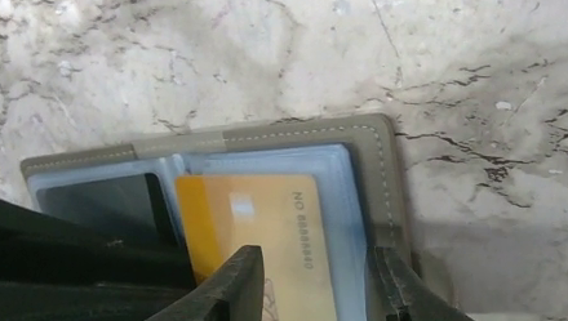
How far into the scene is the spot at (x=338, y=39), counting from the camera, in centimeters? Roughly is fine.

Along the camera's viewing axis, the spot at (x=338, y=39) is 16 centimetres out.

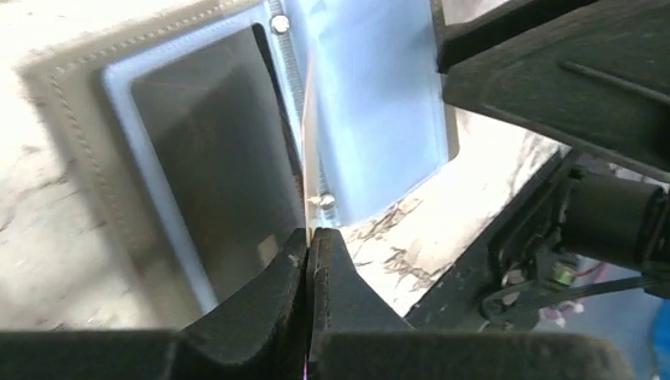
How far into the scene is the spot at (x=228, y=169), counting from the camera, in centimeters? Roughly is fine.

Along the camera's viewing axis, the spot at (x=228, y=169) is 18 centimetres out.

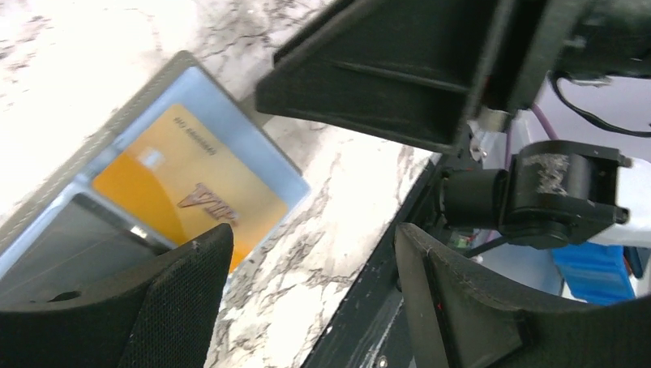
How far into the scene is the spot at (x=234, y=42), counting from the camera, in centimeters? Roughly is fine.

Along the camera's viewing axis, the spot at (x=234, y=42) is 21 centimetres out.

